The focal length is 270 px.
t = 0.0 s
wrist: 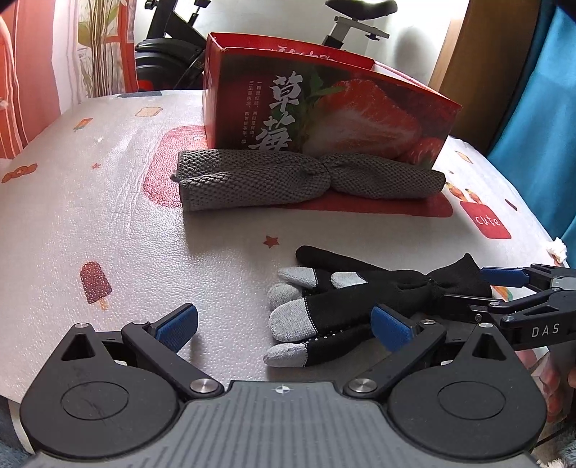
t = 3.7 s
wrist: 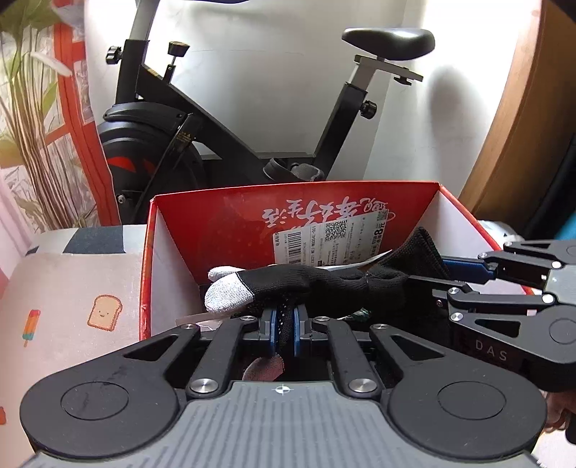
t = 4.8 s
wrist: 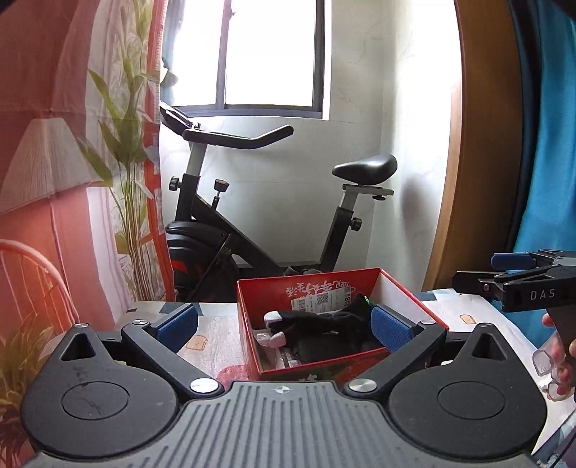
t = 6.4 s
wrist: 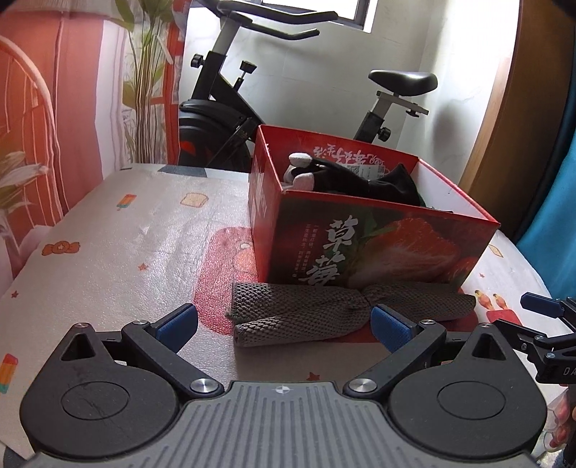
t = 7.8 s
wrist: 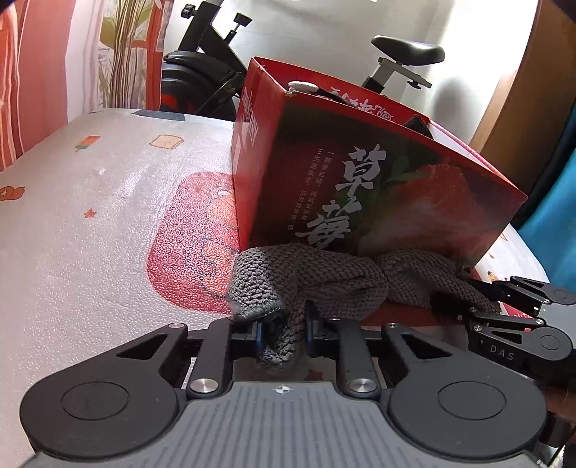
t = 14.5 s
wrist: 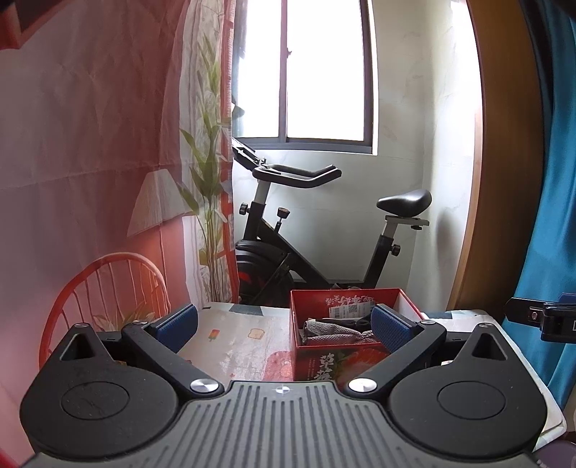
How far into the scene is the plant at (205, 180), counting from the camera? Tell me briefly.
Close to 80.0cm.
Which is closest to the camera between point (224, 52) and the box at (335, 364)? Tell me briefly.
The box at (335, 364) is the nearer one.
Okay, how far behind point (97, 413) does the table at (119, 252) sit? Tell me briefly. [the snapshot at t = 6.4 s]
My estimate is 25.6cm.
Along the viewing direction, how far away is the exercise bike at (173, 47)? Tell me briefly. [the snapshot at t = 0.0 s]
Estimated at 66.3cm.
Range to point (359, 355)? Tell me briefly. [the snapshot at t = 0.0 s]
Depth: 16.3cm.
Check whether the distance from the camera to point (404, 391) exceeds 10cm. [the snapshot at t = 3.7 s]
nope
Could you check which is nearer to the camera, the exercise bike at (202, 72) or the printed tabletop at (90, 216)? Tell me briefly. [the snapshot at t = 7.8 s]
I'd say the printed tabletop.
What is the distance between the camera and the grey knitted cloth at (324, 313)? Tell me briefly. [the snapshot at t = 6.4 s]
Close to 24.3cm.
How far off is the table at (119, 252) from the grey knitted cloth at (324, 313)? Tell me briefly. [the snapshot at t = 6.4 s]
Just about 25.7cm.
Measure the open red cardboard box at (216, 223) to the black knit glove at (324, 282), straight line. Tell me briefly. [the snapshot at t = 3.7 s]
About 11.6cm apart.
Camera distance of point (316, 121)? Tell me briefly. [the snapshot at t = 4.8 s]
114.9cm, roughly.
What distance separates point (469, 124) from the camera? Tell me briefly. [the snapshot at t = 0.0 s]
That's 65.3cm.
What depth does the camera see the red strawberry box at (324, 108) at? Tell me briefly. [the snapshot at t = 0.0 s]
About 23.7cm.
